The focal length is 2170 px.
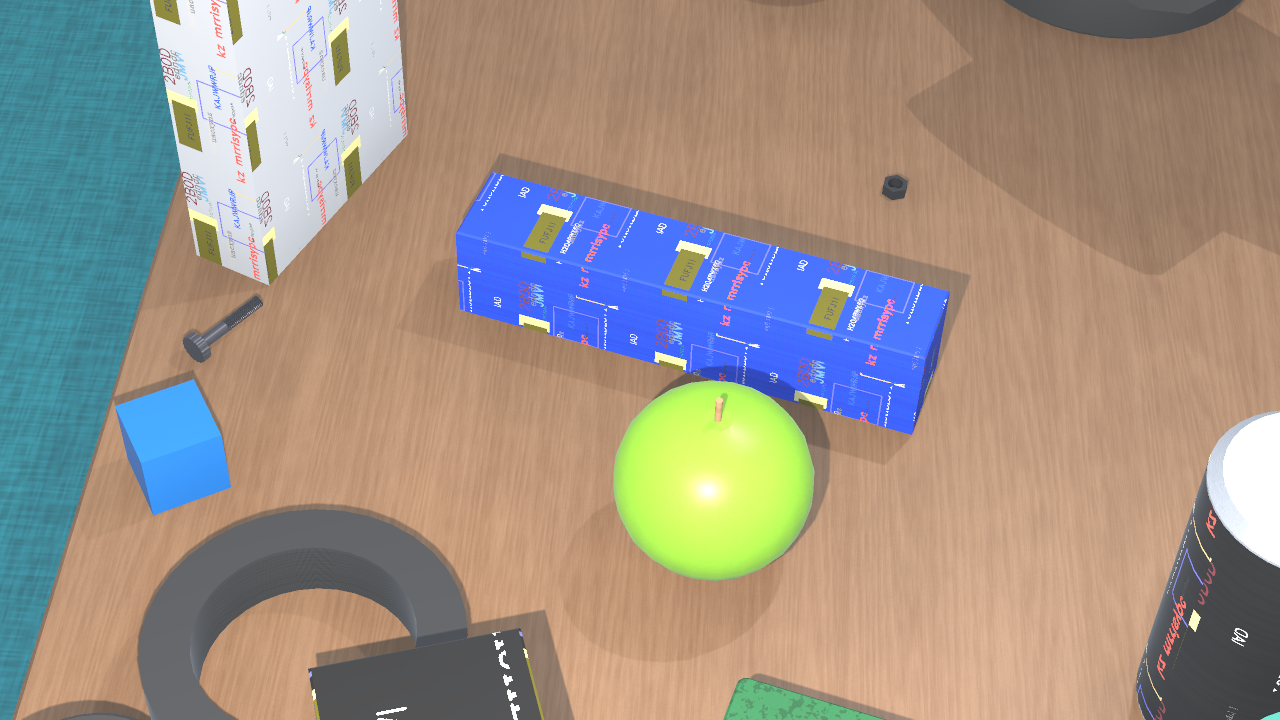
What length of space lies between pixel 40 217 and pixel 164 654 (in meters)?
1.436

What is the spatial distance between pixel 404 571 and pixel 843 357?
0.184 metres

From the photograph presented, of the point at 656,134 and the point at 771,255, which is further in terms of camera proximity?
the point at 656,134

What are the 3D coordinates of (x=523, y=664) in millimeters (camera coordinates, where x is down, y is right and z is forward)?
(90, -35, 643)

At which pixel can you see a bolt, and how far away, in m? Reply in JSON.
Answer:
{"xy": [203, 342], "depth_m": 0.837}

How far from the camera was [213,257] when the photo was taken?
0.878m

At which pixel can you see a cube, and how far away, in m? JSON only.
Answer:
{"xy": [173, 446], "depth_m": 0.776}

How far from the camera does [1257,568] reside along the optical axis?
2.123 feet

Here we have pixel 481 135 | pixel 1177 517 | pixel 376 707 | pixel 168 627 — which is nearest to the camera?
pixel 376 707

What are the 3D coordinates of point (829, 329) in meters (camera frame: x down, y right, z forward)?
(-0.011, 0.070, 0.803)

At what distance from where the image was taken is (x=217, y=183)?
842 mm

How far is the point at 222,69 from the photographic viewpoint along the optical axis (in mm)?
792

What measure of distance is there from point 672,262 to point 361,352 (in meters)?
0.129

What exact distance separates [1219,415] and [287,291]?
371 millimetres

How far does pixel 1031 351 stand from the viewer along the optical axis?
85.7cm

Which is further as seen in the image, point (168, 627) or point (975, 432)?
point (975, 432)

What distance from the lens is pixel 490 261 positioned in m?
0.838

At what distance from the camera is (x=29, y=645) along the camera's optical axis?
1.747 m

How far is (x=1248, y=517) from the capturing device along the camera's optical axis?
0.647 meters
